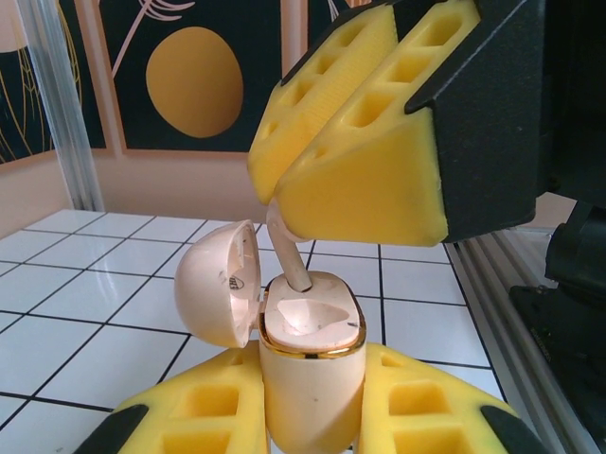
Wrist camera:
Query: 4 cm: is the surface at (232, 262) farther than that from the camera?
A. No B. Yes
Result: B
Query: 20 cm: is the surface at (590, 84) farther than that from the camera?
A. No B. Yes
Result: A
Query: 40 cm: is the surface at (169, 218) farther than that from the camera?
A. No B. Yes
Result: B
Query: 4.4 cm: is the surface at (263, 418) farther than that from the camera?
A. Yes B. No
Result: A
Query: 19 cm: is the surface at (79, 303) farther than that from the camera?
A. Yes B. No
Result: A
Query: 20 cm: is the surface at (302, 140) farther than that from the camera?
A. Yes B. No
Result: B
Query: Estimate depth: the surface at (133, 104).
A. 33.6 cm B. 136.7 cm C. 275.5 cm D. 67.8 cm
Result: D
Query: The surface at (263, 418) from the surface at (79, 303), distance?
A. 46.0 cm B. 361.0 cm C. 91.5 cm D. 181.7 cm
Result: A
